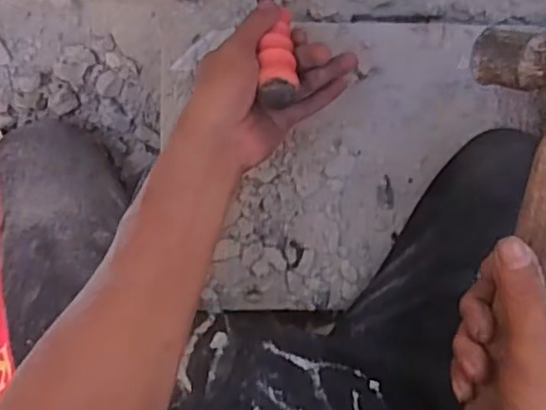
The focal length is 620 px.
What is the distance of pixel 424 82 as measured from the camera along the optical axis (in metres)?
0.653

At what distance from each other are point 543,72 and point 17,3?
0.539 metres

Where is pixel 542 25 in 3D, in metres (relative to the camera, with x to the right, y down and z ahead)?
(0.302, -0.204, 0.690)

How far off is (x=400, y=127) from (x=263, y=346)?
27.4 cm

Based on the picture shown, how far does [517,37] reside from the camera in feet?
1.143

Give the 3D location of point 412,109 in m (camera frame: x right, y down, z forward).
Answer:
(0.147, -0.103, 0.656)

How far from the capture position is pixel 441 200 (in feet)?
1.837

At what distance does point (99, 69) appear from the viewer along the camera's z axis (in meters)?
0.676

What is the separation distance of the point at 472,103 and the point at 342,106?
0.140 m

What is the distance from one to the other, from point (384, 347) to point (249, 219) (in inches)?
7.79

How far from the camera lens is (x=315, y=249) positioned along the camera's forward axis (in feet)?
2.150

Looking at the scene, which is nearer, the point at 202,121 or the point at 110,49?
the point at 202,121

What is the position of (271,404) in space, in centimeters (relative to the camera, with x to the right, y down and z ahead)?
(-0.2, 15.2, 51.5)

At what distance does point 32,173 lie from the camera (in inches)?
22.55

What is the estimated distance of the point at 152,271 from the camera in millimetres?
388

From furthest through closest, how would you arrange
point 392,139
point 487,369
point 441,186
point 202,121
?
point 392,139
point 441,186
point 202,121
point 487,369

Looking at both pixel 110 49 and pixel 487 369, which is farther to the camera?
pixel 110 49

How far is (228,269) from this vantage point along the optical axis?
643 mm

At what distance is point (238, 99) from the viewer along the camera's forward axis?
42.7cm

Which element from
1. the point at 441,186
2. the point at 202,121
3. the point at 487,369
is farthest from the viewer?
the point at 441,186

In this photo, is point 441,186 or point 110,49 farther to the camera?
point 110,49

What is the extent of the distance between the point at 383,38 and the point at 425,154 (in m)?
0.130

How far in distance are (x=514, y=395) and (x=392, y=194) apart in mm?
339
